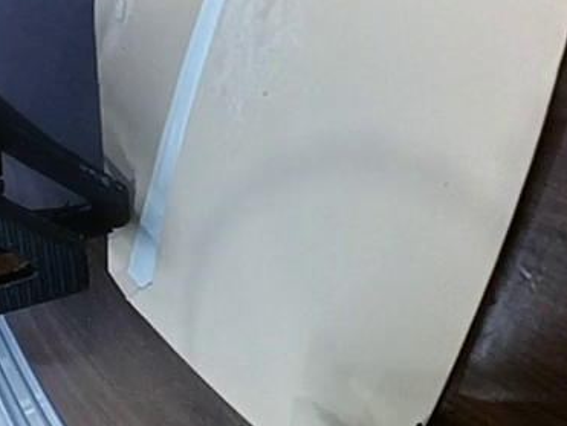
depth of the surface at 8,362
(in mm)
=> I'd estimate 292 millimetres.
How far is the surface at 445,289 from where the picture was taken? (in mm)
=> It's 91 millimetres away.
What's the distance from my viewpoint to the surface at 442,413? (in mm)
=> Its depth is about 92 millimetres.
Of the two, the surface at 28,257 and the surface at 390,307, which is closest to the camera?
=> Looks like the surface at 390,307.
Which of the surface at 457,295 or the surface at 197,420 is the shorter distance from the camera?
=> I'd say the surface at 457,295.
